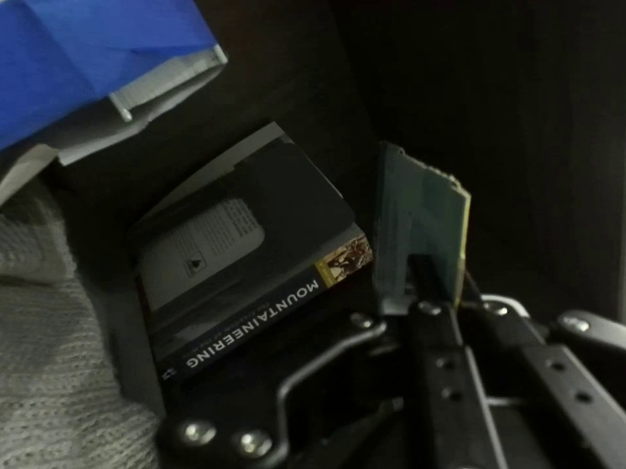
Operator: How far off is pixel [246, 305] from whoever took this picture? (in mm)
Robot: 412 millimetres.
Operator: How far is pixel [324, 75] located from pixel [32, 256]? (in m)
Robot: 0.369 metres.
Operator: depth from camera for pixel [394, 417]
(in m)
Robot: 0.090 metres.
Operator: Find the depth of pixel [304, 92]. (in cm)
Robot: 54.5 centimetres.
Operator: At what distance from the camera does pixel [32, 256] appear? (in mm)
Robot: 284 millimetres.
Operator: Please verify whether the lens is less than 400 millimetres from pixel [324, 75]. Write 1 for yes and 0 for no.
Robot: 0
